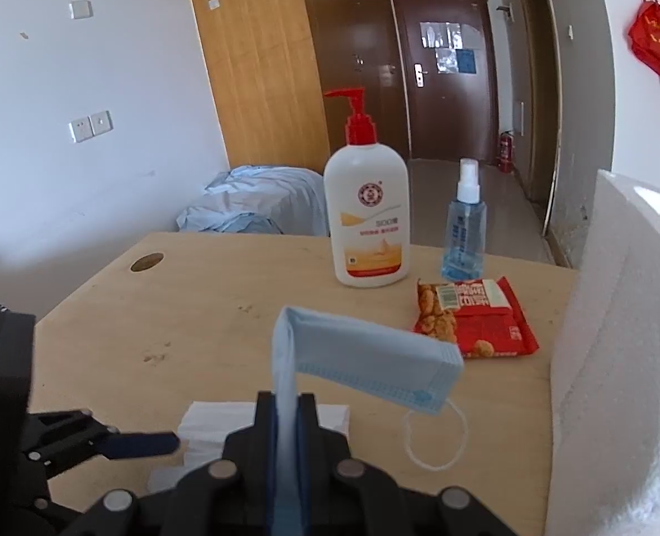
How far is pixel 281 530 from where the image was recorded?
0.252 feet

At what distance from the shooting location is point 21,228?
0.755m

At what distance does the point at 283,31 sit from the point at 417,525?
1673mm

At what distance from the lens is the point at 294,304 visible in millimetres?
346

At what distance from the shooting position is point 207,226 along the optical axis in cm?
134.0

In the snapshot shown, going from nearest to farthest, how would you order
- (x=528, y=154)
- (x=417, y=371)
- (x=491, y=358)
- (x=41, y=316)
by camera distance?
(x=417, y=371)
(x=491, y=358)
(x=41, y=316)
(x=528, y=154)

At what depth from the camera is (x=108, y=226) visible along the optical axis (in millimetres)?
1101

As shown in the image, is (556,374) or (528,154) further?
(528,154)

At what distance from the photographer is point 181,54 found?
4.251 feet

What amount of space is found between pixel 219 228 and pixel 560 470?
4.381 ft

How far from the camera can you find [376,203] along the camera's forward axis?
0.308 metres

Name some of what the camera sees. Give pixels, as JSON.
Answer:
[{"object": "white foam block", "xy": [636, 381]}]

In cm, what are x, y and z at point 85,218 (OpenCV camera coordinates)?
(-86.2, -21.2, 99.4)

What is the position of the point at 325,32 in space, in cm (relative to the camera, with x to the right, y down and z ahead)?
(2.1, -115.8, 138.7)

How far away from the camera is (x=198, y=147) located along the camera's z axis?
151.3cm

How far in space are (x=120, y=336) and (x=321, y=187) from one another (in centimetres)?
133.0

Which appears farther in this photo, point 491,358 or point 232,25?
point 232,25

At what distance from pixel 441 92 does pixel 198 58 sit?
276.1cm
